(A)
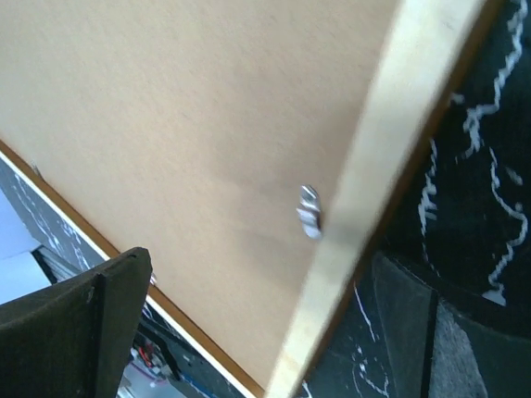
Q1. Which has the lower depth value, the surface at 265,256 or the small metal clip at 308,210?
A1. The small metal clip at 308,210.

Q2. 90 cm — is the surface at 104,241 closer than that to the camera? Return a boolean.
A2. True

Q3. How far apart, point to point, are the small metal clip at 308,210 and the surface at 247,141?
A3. 3.8 cm.

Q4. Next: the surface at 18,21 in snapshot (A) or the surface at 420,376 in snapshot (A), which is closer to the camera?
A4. The surface at 420,376 in snapshot (A).

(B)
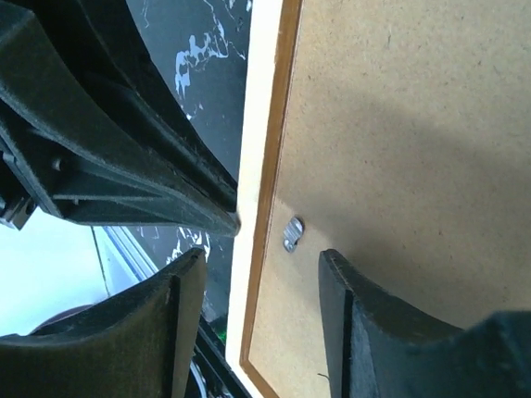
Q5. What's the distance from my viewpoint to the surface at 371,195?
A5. 13.1 cm.

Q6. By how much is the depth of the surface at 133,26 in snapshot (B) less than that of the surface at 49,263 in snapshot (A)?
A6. 58.7 cm.

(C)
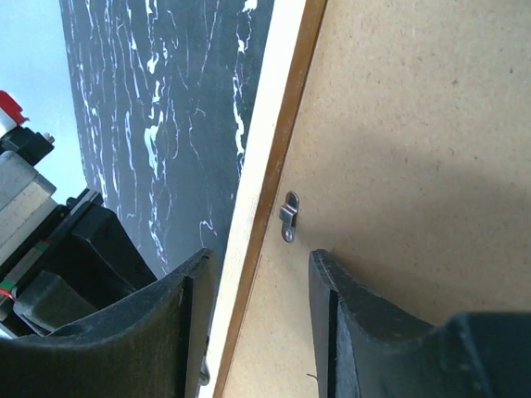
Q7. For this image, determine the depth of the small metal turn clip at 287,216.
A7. 16.5 cm.

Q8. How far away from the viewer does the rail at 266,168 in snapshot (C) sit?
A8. 16.5 cm.

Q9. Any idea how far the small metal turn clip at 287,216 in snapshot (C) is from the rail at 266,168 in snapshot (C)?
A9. 2.1 cm.

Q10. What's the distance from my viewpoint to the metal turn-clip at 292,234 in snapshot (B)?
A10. 17.1 cm.

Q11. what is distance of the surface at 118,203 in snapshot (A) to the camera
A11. 30.4 cm.

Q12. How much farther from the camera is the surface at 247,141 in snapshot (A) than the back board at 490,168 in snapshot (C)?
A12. 6.8 cm.

